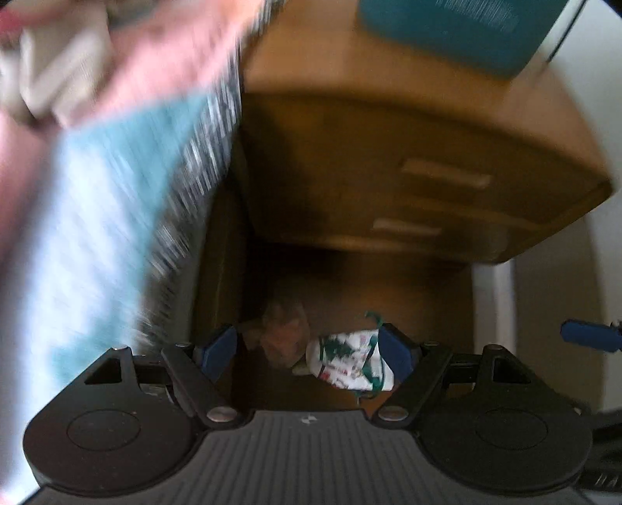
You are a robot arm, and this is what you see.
A straight line from the wooden nightstand seen at [408, 155] to the spot at [146, 216] would be 238 mm long.
Relative to the camera, the printed wrapper seen at [350, 365] sits at a depth of 552 mm.
The spot at [208, 124] lies at roughly 174 mm from the camera.
The estimated distance from the printed wrapper seen at [350, 365] to the spot at [277, 67] is 521 mm.
The depth of the spot at [109, 55] is 147 mm.
The wooden nightstand seen at [408, 155] lies at roughly 264 mm from the camera.
Between the spot at [373, 331] and the spot at [277, 67], the nearer to the camera turns out to be the spot at [277, 67].
The range from the camera to the spot at [146, 216] is 145 mm.
